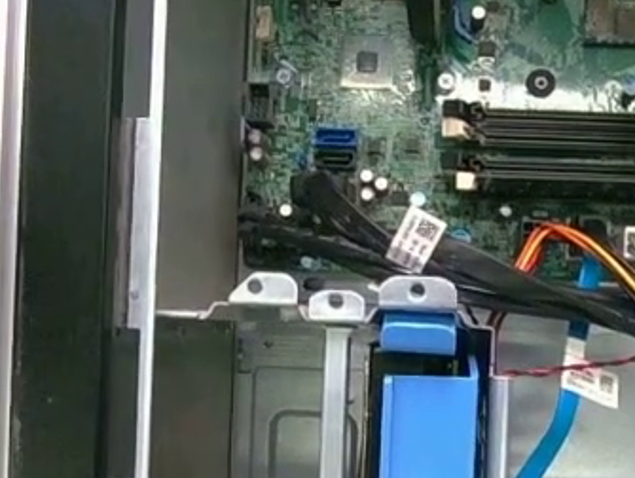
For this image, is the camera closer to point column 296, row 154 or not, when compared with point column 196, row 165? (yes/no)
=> No.
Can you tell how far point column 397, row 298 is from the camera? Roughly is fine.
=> Approximately 0.16 m.
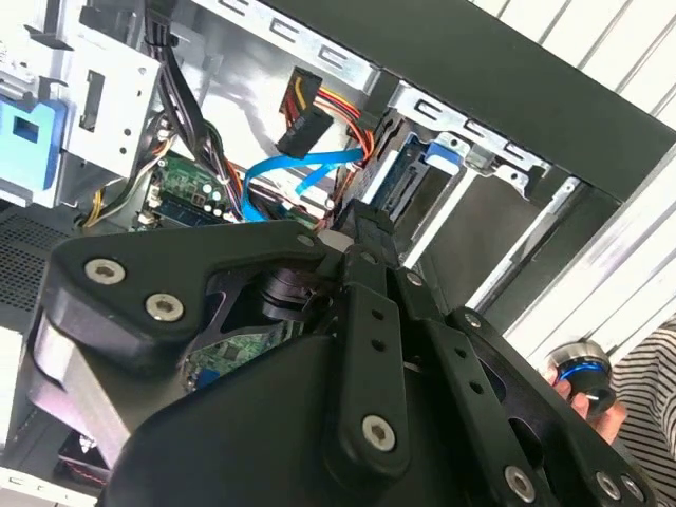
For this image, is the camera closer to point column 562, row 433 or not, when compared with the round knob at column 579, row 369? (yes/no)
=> Yes.
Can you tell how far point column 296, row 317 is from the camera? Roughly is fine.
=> Approximately 0.11 m.
